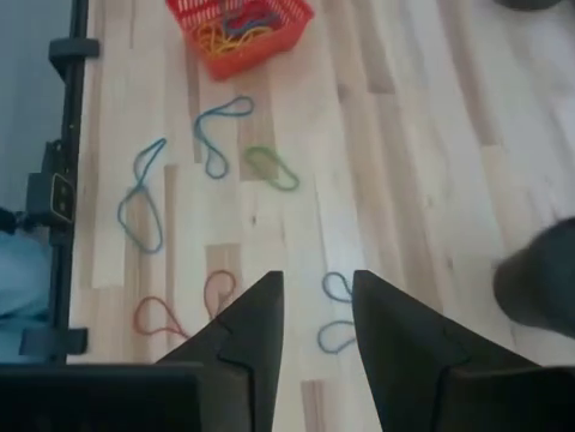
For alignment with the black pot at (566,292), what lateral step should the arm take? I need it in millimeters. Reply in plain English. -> Measured left/right from the fingertips, the black pot at (566,292) sits 258 mm right.
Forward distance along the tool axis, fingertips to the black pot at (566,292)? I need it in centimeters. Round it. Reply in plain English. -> Along the tool axis, the black pot at (566,292) sits beyond the tool tip by 22 cm.
